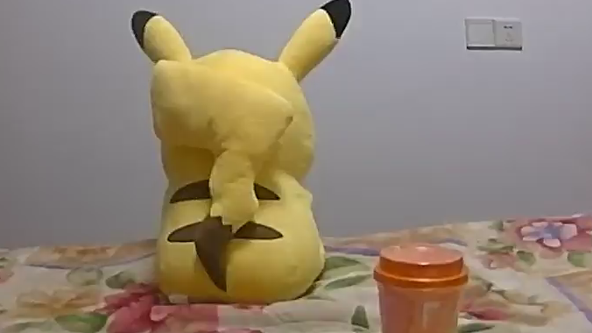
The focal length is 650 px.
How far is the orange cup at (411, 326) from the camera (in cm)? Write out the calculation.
Real size: about 6.6 cm
Endpoints: (381, 326), (456, 326)
Size in pixels = 456 - 381 = 75 px
Distance from the camera = focal length * real size / size in pixels = 650 * 6.6 / 75 = 57.2 cm
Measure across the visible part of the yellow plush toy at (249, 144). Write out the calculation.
Real size: about 35.5 cm
Endpoints: (244, 53), (260, 303)
Size in pixels = sqrt((260 - 244)^2 + (303 - 53)^2) = 251 px
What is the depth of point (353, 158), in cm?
186.9
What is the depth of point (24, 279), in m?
1.065
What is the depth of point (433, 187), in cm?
187.0
